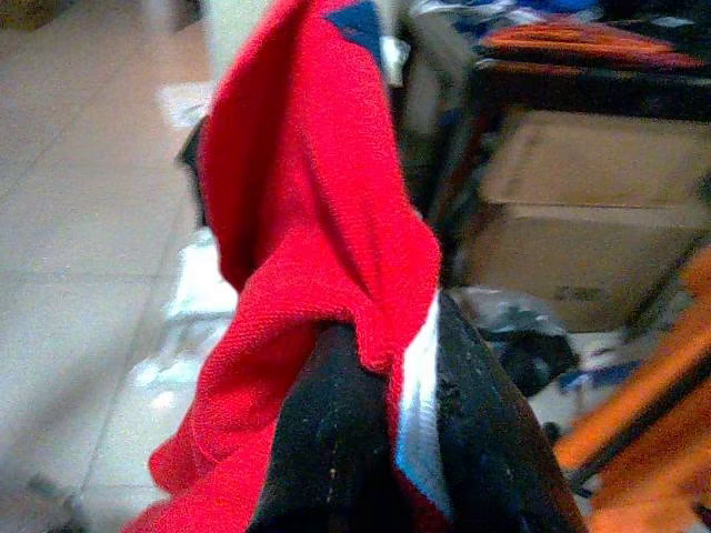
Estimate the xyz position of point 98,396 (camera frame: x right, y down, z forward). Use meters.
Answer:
(-0.520, 0.281, 0.910)

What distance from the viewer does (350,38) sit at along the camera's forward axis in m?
0.095

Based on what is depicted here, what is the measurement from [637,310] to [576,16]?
0.654 m

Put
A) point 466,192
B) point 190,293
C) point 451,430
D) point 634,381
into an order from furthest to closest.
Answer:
point 190,293 → point 466,192 → point 634,381 → point 451,430

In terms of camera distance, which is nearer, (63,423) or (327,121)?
(327,121)

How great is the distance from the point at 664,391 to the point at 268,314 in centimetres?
63.7

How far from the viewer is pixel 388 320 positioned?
0.223 ft

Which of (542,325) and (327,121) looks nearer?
(327,121)

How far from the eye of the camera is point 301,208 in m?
0.111

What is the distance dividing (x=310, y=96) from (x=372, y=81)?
14 millimetres

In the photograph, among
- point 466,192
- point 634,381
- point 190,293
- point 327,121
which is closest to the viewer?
point 327,121

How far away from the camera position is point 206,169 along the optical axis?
0.391ft

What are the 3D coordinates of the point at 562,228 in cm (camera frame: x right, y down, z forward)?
(40.8, -6.1, 86.8)

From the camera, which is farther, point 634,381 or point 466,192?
point 466,192

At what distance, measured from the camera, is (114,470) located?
814 millimetres

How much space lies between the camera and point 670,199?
2.974ft

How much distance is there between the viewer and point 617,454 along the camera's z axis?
631 mm

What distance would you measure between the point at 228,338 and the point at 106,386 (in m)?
0.992

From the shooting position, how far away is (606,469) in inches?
26.08

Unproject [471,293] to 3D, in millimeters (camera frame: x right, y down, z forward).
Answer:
(253, 73, 957)

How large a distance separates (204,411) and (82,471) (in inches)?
35.83

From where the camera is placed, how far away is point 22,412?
0.878m
